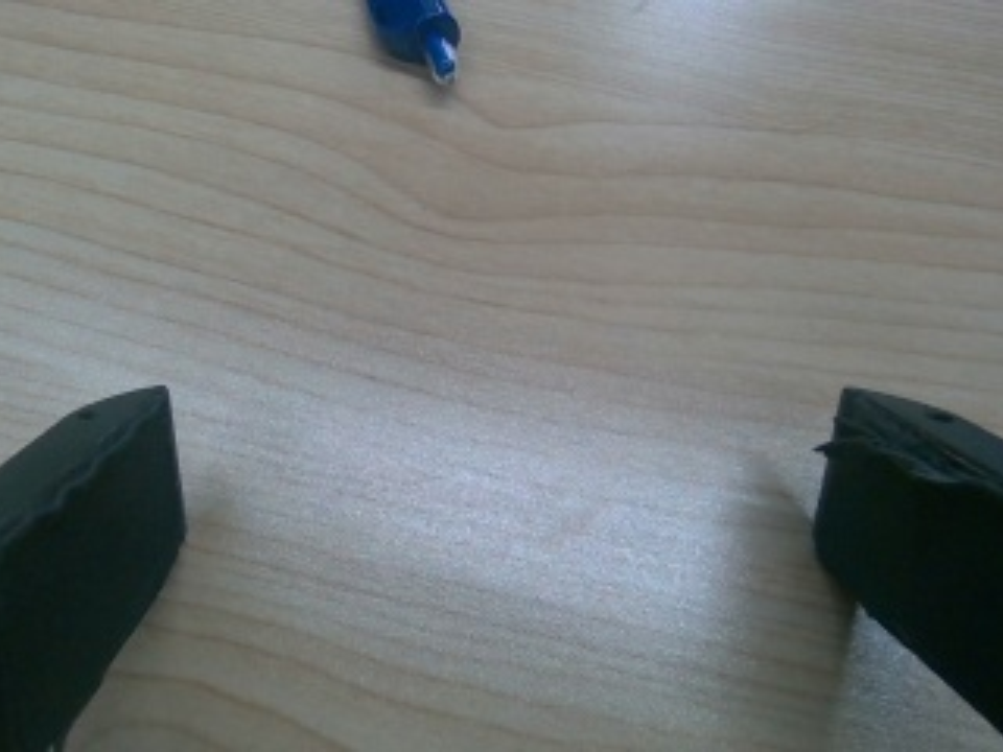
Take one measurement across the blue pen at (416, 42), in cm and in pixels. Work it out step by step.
Real size ≈ 1.6 cm
Endpoints: (383, 42), (459, 42)
Size in pixels = 459 - 383 = 76 px
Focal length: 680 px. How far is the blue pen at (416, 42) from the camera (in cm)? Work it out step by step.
Depth = focal length · real size / size in pixels = 680 · 1.6 / 76 = 14.3 cm
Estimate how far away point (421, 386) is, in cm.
11.1
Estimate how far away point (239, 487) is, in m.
0.104
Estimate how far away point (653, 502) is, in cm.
10.3
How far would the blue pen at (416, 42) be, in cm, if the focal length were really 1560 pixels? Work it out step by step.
Depth = focal length · real size / size in pixels = 1560 · 1.6 / 76 = 32.8 cm
